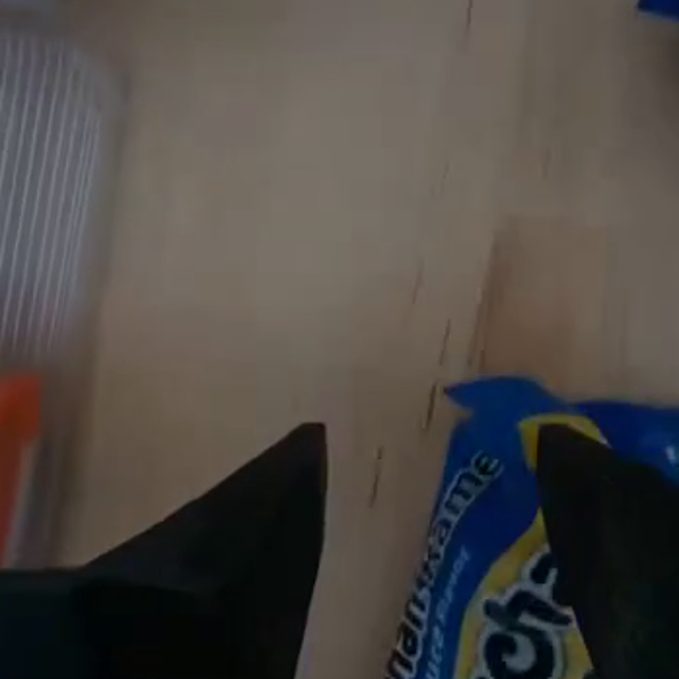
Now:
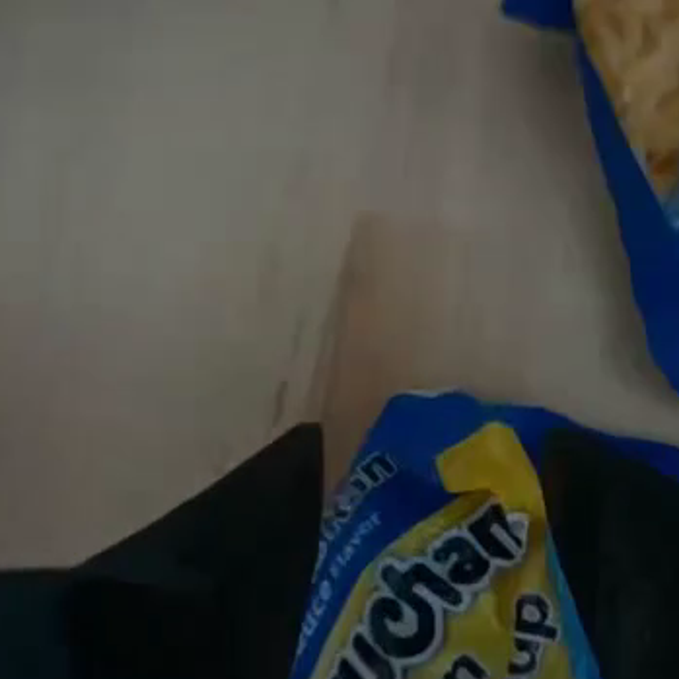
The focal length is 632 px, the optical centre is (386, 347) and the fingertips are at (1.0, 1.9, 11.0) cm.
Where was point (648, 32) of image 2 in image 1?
out of view
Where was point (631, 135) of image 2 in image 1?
out of view
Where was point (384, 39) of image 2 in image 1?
[516, 48]
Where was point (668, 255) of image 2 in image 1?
out of view
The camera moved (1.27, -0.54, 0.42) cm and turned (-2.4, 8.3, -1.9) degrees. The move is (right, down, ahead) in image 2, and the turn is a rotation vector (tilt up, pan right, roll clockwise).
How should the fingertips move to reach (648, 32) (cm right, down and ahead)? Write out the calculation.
In image 1: out of view, so can't triangulate
Depth by eye ≈ 11.1 cm
Right of the camera = (x - centre x) × depth / focal length = (648 - 386) × 11.1 / 632 = 4.6 cm
Down from the camera = (y - centre y) × depth / focal length = (32 - 347) × 11.1 / 632 = -5.5 cm
Offset = (right, down, depth) - fingertips = (4.6, -5.5, 11.1) - (1.0, 1.9, 11.0) = (3.6, -7.4, 0.1) cm
If I closed now, would that point be between the fingertips? no
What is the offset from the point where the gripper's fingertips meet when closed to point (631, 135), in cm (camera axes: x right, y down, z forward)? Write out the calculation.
In image 1: out of view, so can't triangulate
Depth by eye ≈ 11.8 cm
Right of the camera = (x - centre x) × depth / focal length = (631 - 386) × 11.8 / 632 = 4.6 cm
Down from the camera = (y - centre y) × depth / focal length = (135 - 347) × 11.8 / 632 = -4.0 cm
Offset = (right, down, depth) - fingertips = (4.6, -4.0, 11.8) - (1.0, 1.9, 11.0) = (3.6, -5.9, 0.8) cm
If I closed now, would that point be between the fingertips? no
